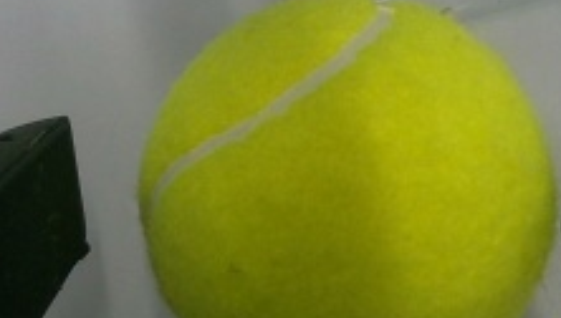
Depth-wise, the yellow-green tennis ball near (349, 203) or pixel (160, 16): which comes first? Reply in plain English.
The yellow-green tennis ball near (349, 203) is closer to the camera.
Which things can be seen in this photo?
There is a yellow-green tennis ball, a dark angular piece that is likely a gripper finger, and a light grey background.
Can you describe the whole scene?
A bright yellow-green tennis ball with a pale curved seam fills much of the view against a plain light grey background. A dark, angular object, probably part of the gripper, sticks in from the left edge.
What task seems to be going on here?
The gripper may be approaching or about to pick up a tennis ball, though a single photo doesn't make this certain.
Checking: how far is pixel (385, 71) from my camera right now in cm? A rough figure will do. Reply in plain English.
7 cm or so.
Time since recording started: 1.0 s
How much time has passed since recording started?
1.0 s has passed since recording started.
